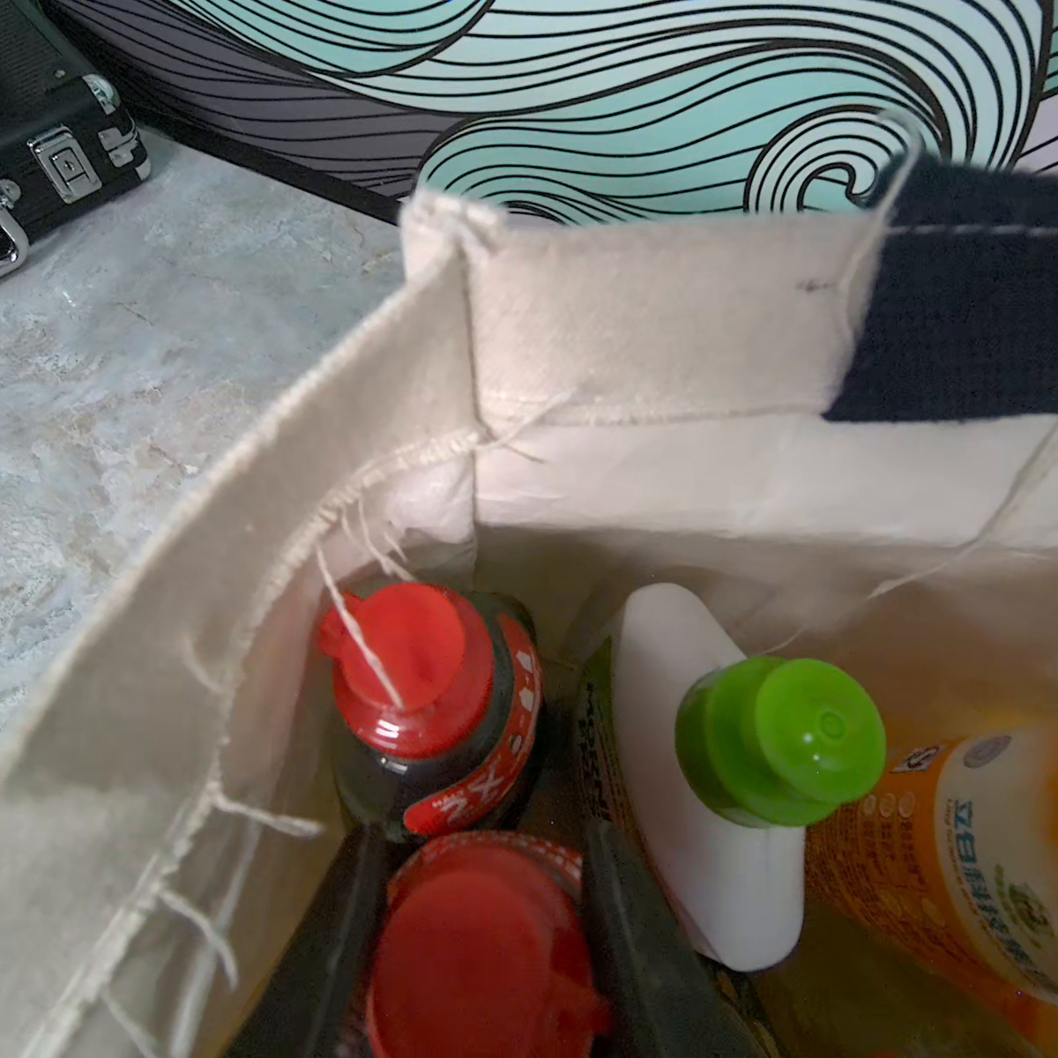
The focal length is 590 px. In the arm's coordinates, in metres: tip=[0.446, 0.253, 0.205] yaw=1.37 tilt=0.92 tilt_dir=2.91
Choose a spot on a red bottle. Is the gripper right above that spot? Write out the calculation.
Red bottle: at (478, 972)
Spot straight below the gripper: (483, 862)
Error right in the picture ≈ -0.001 m
Error up in the picture ≈ -0.009 m
Picture right, in the arm's axes = (cos(yaw), sin(yaw)) = (cos(1.37), sin(1.37)) = (0.199, 0.980)
Picture up, in the arm's axes = (-sin(yaw), cos(yaw)) = (-0.980, 0.199)
Move = error right × picture right + error up × picture up = -0.001 × (0.199, 0.980) + (-0.009) × (-0.980, 0.199) = (0.009, -0.003) m
Target = tip + move = (0.446, 0.253) + (0.009, -0.003) = (0.455, 0.250) m
Length of the move = √(0.009² + (-0.003)²) = 0.009 m
Lined up (within 0.02 m)? 0.009 < 0.02, so yes
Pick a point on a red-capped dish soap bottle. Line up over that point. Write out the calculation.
Red-capped dish soap bottle: at (431, 747)
Spot straight below the gripper: (483, 862)
Error right in the picture ≈ -0.008 m
Error up in the picture ≈ 0.016 m
Picture right, in the arm's axes = (cos(yaw), sin(yaw)) = (cos(1.37), sin(1.37)) = (0.199, 0.980)
Picture up, in the arm's axes = (-sin(yaw), cos(yaw)) = (-0.980, 0.199)
Move = error right × picture right + error up × picture up = -0.008 × (0.199, 0.980) + 0.016 × (-0.980, 0.199) = (-0.017, -0.005) m
Target = tip + move = (0.446, 0.253) + (-0.017, -0.005) = (0.429, 0.248) m
Length of the move = √((-0.017)² + (-0.005)²) = 0.018 m
Lined up before the move (within 0.02 m)? 0.018 < 0.02, so yes
